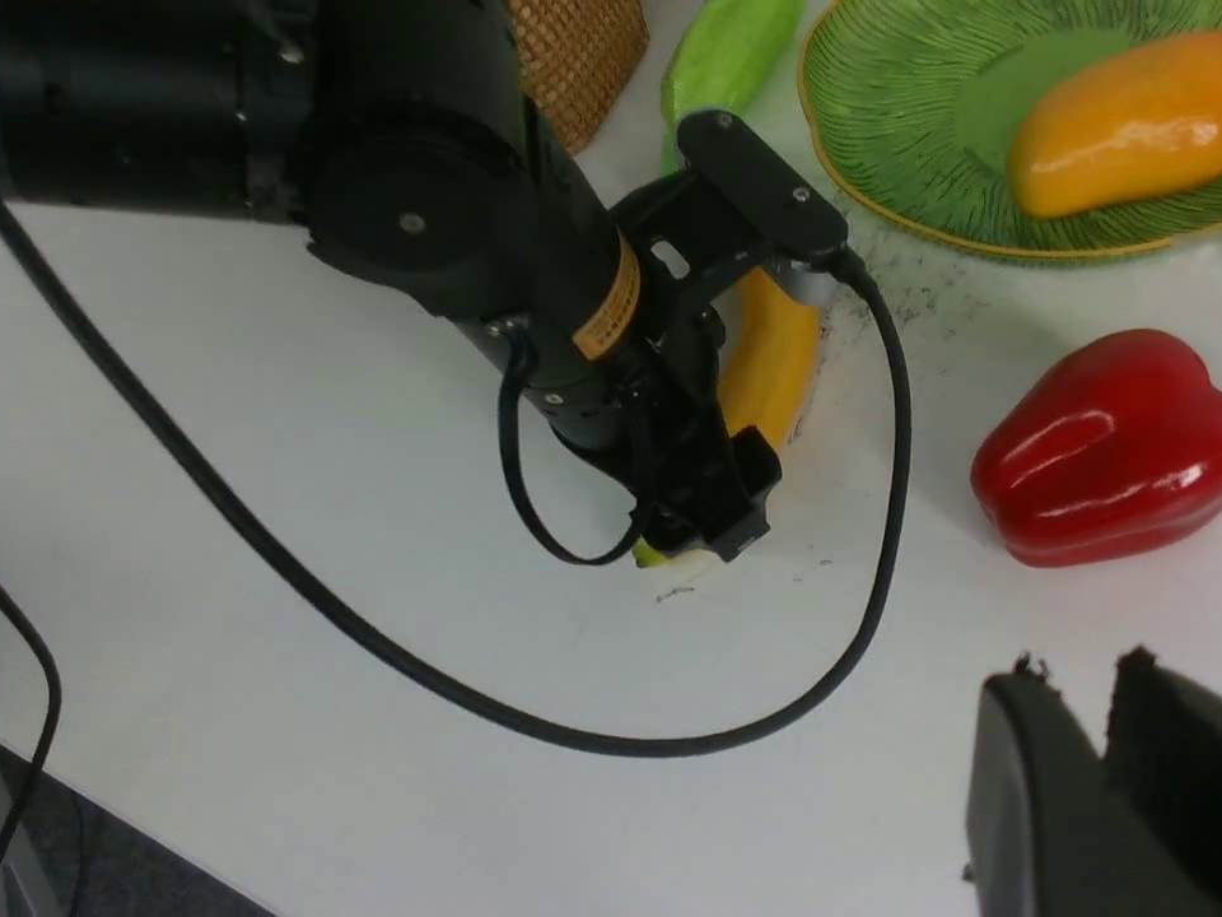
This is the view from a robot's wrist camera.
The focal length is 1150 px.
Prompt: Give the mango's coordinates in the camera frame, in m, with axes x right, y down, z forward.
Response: 0.216, -0.146, 0.475

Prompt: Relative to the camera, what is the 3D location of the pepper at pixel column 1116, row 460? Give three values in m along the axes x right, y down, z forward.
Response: 0.169, -0.007, 0.399

